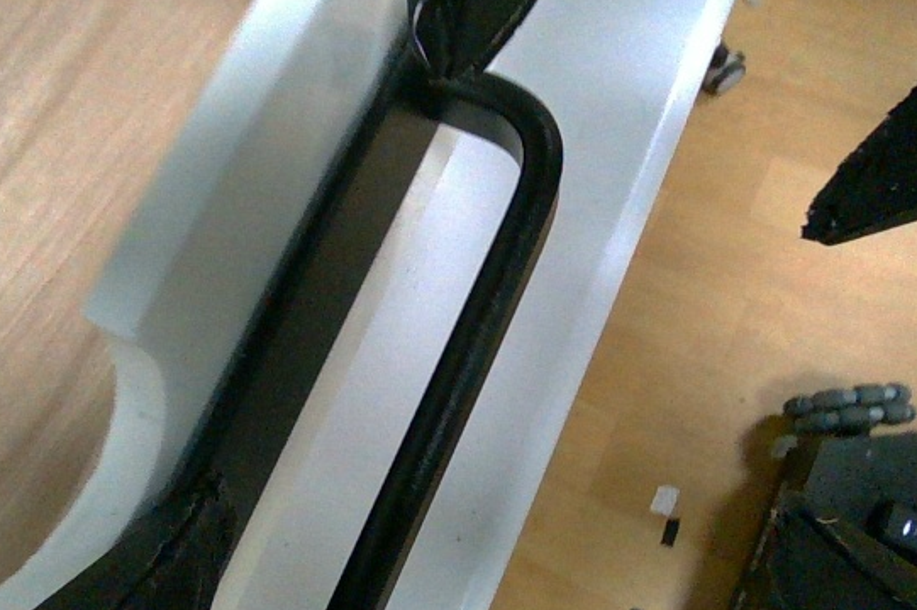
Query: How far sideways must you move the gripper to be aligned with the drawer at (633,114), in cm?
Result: I'd say 8.0 cm right.
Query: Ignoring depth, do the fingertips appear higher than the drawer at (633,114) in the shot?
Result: No.
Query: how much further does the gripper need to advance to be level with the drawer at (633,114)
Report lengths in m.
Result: Looks like 0.223 m.
